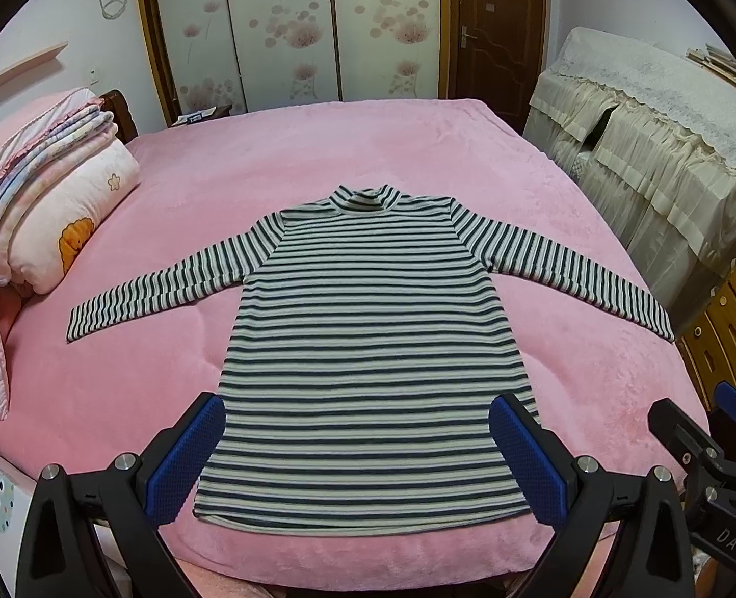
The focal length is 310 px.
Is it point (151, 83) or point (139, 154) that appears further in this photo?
point (151, 83)

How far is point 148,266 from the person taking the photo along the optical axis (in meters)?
0.591

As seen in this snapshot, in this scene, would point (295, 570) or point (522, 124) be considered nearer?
point (295, 570)

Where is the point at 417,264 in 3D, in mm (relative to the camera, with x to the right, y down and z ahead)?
(88, -61, 550)

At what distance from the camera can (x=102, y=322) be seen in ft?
1.545

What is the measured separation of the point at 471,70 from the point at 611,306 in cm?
284.9

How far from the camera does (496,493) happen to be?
0.983ft

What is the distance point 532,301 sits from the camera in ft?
1.605

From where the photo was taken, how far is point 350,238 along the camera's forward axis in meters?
0.598

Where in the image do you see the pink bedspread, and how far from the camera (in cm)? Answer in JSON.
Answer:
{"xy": [305, 165], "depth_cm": 86.3}

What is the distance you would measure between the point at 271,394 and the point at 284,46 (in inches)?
90.72

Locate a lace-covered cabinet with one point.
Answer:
(661, 129)

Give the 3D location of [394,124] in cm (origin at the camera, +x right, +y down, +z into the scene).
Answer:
(11.0, -69.2, 110.5)

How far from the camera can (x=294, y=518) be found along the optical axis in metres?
0.288

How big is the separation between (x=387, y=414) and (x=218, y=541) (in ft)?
0.909

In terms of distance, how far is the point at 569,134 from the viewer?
4.107 feet

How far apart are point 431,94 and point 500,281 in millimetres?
2070

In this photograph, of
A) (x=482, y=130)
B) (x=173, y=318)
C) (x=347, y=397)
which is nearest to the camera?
(x=347, y=397)

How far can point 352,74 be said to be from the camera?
1824 mm
